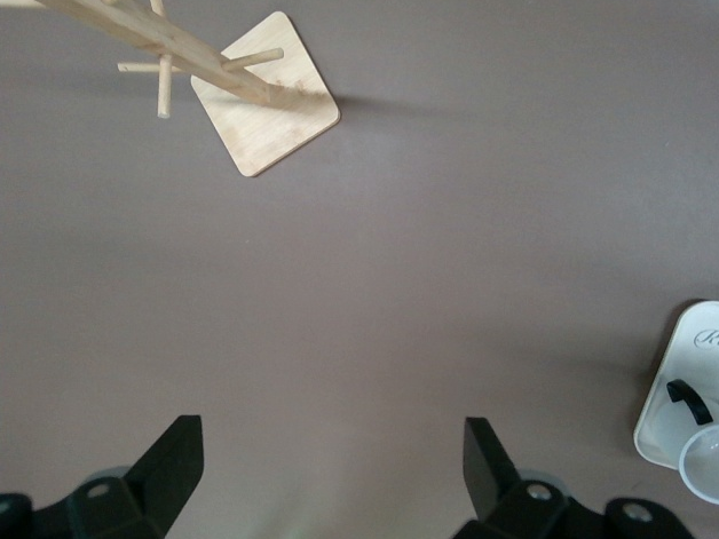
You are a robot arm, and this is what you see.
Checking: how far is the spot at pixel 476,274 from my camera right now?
That's 58.2 cm.

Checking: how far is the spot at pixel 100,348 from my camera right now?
That's 71.6 cm.

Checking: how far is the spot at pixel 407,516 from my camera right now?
That's 65.4 cm.

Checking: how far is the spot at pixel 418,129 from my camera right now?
That's 57.0 cm.

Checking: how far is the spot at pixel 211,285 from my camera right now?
That's 66.0 cm.

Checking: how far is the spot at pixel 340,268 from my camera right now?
That's 61.7 cm.

